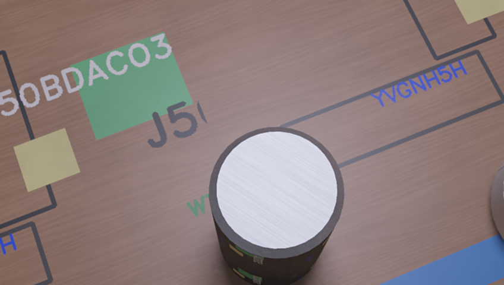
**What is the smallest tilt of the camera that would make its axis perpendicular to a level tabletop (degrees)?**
18

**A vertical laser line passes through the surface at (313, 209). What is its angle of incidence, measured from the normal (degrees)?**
0

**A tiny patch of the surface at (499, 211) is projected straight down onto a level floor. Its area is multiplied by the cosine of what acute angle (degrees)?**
90

